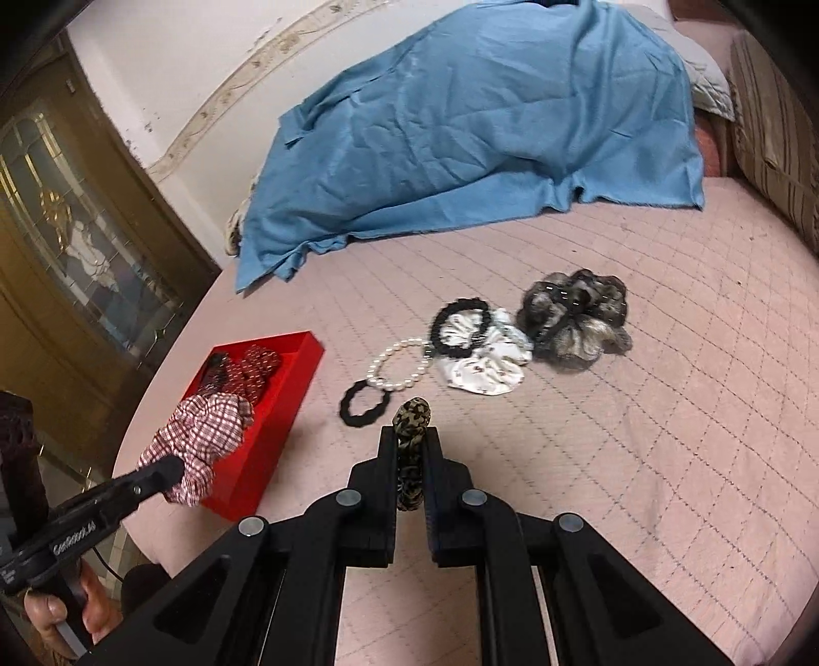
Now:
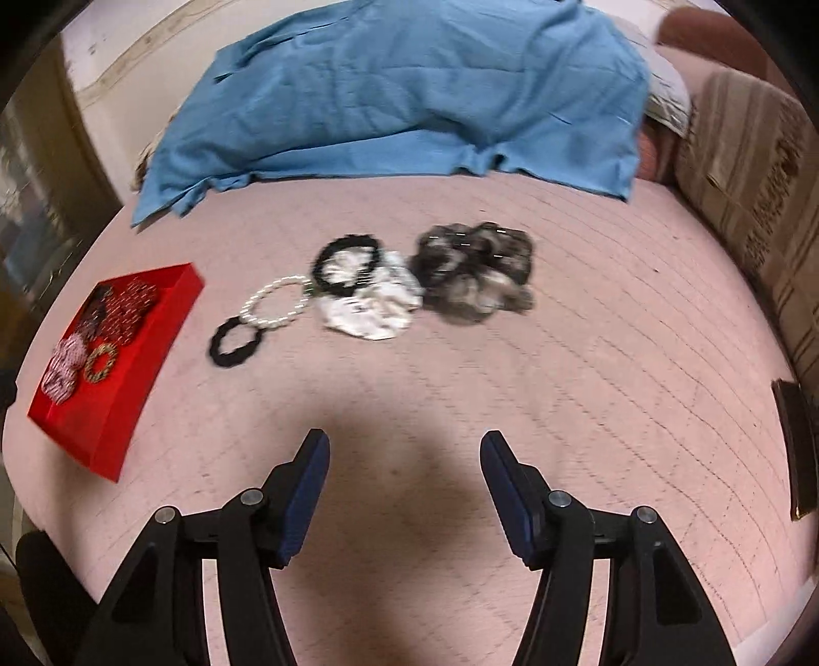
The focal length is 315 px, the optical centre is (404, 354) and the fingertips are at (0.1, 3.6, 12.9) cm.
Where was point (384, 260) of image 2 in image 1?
[495, 320]
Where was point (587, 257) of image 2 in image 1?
[673, 283]
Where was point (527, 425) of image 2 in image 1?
[631, 463]
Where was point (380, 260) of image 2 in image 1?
[492, 320]
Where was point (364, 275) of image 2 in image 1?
[478, 337]
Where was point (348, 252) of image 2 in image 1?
[462, 315]
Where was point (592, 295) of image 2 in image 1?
[682, 323]
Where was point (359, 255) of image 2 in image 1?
[472, 317]
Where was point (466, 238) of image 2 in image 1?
[565, 290]
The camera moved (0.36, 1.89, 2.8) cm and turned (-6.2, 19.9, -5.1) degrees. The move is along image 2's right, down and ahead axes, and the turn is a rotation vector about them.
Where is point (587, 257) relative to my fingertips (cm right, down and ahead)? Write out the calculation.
Same point in image 1: (673, 283)
Lens distortion: too large to triangulate
Estimated depth: about 27.0 cm
Right of the camera: about 18.6 cm
Down from the camera: about -9.8 cm
From the fingertips = (right, down, depth) - fingertips = (18.6, -9.8, 27.0) - (0.1, 3.6, 12.9) = (18.5, -13.4, 14.1) cm
Between the fingers? no
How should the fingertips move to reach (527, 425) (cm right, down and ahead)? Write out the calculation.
Same point in image 1: (631, 463)
Lens distortion: too large to triangulate
Estimated depth: about 18.7 cm
Right of the camera: about 7.9 cm
Down from the camera: about 4.5 cm
From the fingertips = (right, down, depth) - fingertips = (7.9, 4.5, 18.7) - (0.1, 3.6, 12.9) = (7.8, 0.9, 5.8) cm
Between the fingers? no
